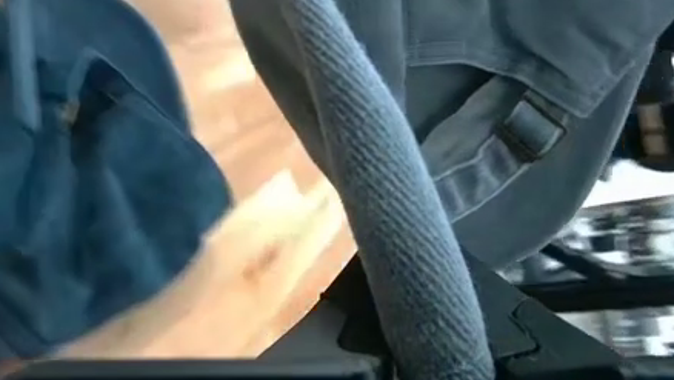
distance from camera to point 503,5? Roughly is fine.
Approx. 16 centimeters.
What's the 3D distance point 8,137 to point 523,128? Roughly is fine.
Approx. 21 centimeters.
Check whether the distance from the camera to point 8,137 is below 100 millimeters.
Nope.
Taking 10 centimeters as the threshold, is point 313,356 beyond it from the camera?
Nope.
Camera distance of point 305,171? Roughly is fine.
Approx. 49 centimeters.
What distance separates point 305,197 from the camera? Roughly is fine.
Approx. 49 centimeters.
